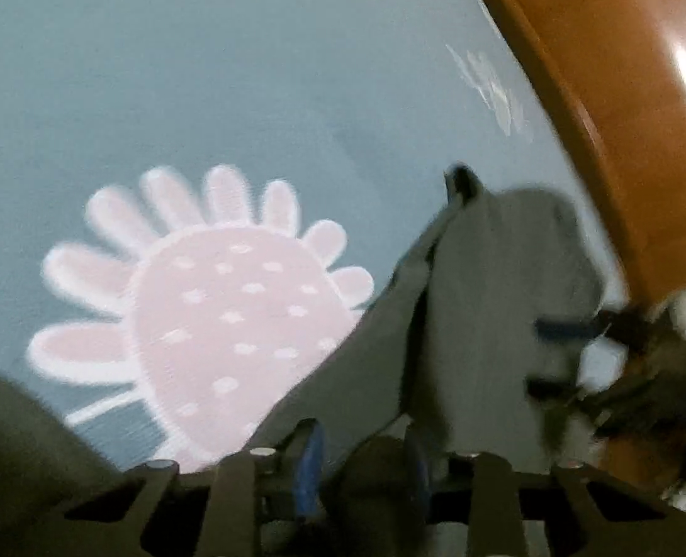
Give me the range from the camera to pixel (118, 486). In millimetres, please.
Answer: 78
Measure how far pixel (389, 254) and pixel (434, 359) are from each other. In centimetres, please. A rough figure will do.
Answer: 6
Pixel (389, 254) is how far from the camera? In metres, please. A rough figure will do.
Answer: 0.23
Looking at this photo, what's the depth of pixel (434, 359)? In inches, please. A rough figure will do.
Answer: 8
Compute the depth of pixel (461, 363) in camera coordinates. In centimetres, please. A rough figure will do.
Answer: 22
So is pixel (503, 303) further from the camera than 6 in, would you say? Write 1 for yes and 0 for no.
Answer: 1
